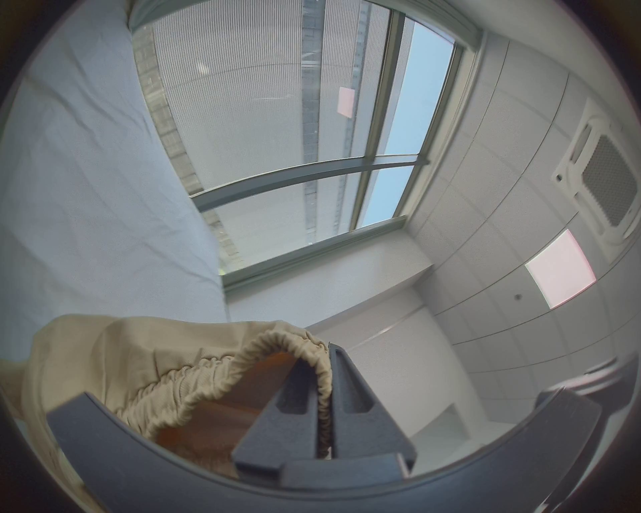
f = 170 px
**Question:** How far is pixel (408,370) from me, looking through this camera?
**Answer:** Around 211.8 centimetres.

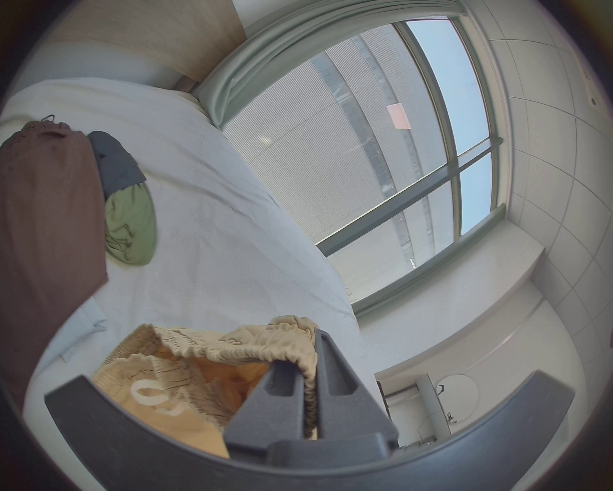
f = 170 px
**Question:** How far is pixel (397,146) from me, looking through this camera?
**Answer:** Around 116.6 centimetres.

